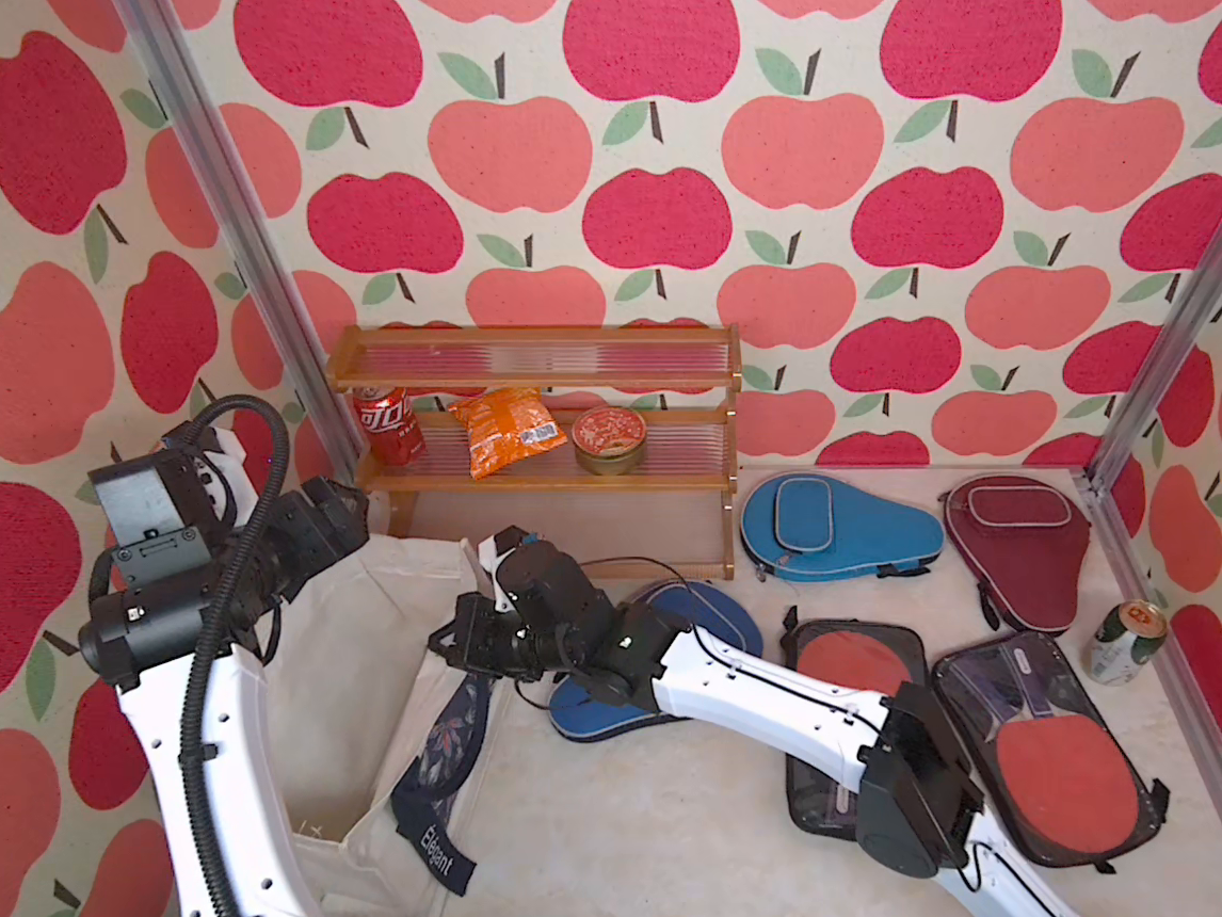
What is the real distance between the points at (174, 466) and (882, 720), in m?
0.51
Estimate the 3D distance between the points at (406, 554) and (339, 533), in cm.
19.6
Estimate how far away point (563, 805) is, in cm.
91.4
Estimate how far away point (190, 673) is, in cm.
42.7
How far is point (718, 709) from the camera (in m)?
0.61
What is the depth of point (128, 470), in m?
0.48
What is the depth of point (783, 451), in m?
1.26
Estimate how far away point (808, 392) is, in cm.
117.1
